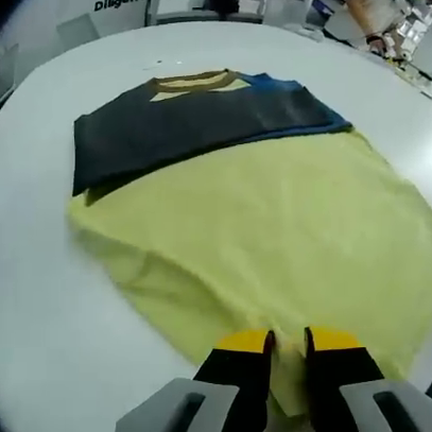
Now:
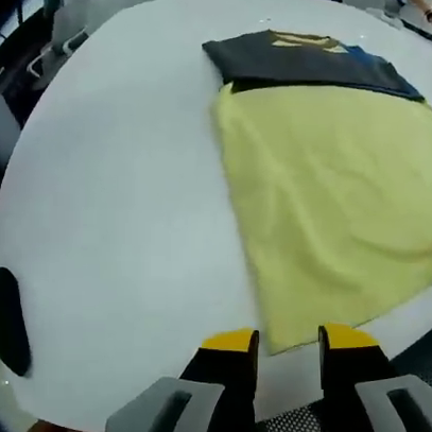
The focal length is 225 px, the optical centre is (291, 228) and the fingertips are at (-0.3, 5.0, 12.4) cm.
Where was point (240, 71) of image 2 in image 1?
[96, 169]
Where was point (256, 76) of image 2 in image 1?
[115, 173]
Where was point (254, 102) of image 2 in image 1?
[122, 203]
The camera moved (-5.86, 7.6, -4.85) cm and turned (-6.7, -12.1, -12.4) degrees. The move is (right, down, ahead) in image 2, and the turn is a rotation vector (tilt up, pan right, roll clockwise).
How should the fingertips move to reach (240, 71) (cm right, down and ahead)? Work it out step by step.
Match in image 1: (96, 169)
Lens distortion: too large to triangulate
Estimated depth ≈ 20.2 cm
Right of the camera ≈ -5.7 cm
Down from the camera ≈ -17.5 cm
Offset = (right, down, depth) - fingertips = (-5.7, -17.5, 20.2) - (-0.3, 5.0, 12.4) = (-5.4, -22.5, 7.8) cm
Would closing now pinch that exact spot? no
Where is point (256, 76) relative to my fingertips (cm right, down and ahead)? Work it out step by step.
Match in image 1: (115, 173)
Lens distortion: too large to triangulate
Estimated depth ≈ 20.3 cm
Right of the camera ≈ -3.8 cm
Down from the camera ≈ -16.6 cm
Offset = (right, down, depth) - fingertips = (-3.8, -16.6, 20.3) - (-0.3, 5.0, 12.4) = (-3.5, -21.6, 7.9) cm
Would closing now pinch that exact spot? no
